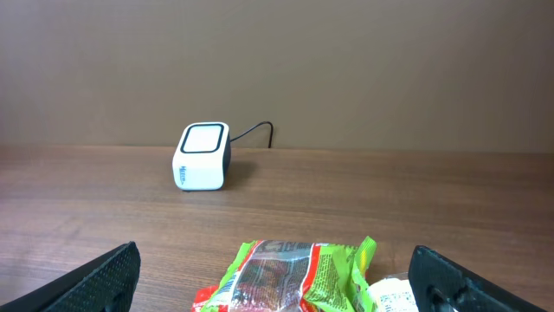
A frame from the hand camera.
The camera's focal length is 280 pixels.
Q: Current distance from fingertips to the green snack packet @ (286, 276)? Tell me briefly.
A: About 17.8 centimeters.
